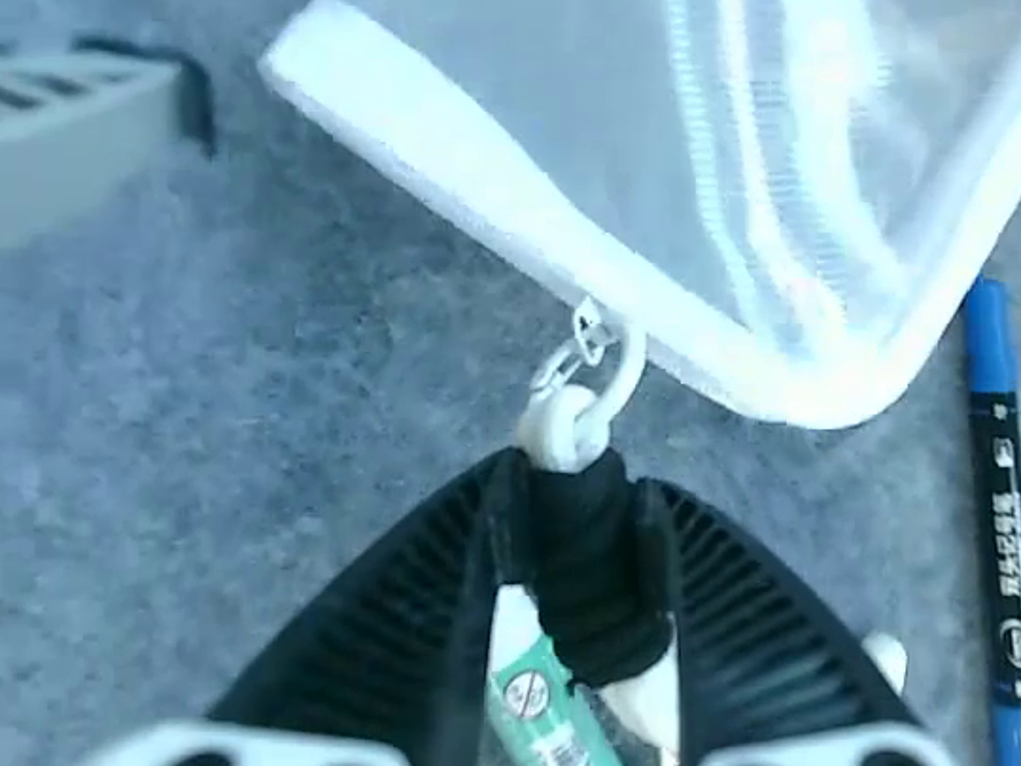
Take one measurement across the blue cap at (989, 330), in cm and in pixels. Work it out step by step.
True size ≈ 2.7 cm
Edges: (984, 276), (995, 393)
Size in the image = √((995 − 984)² + (393 − 276)²) = 118 px
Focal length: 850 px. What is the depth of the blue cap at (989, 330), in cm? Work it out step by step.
Distance = focal length × true size ÷ size in the image = 850 × 2.7 ÷ 118 = 19.4 cm
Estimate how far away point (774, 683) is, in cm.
8.5
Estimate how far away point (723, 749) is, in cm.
7.7
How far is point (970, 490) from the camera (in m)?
0.203
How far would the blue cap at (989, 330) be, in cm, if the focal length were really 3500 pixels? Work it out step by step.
Distance = focal length × true size ÷ size in the image = 3500 × 2.7 ÷ 118 = 80.1 cm
